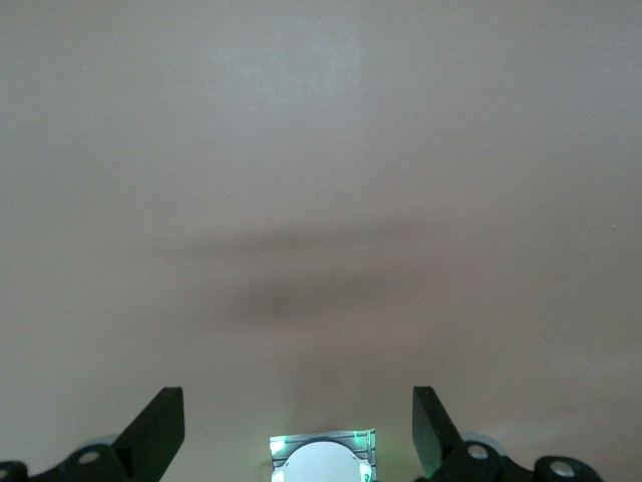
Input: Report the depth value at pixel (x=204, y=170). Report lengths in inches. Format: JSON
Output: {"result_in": 22.7}
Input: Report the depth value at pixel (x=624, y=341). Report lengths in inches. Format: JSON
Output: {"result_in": 27.7}
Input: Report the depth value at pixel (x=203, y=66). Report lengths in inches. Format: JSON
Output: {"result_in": 21.1}
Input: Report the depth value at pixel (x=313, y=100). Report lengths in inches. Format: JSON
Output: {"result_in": 22.0}
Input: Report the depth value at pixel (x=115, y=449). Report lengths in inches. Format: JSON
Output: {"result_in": 4.4}
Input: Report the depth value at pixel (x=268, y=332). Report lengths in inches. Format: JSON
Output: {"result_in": 25.8}
